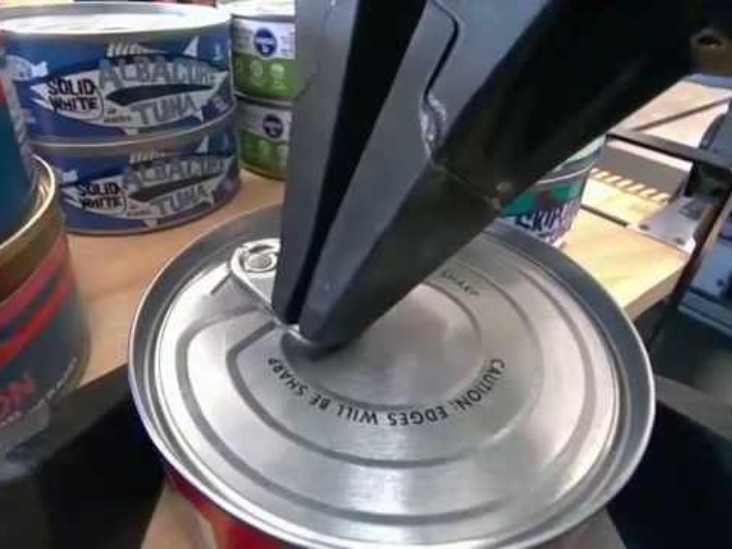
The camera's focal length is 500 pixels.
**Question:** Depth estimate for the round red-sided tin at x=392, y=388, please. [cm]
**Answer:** Approximately 7.6cm.

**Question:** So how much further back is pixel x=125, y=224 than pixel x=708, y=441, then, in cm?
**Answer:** Pixel x=125, y=224 sits 8.9cm further back.

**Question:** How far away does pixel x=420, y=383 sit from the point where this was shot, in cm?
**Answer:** 7.7cm, roughly.

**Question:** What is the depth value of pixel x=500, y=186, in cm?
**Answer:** Pixel x=500, y=186 sits about 7.2cm away.

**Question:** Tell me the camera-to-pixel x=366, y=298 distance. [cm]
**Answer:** It's 7.6cm away.

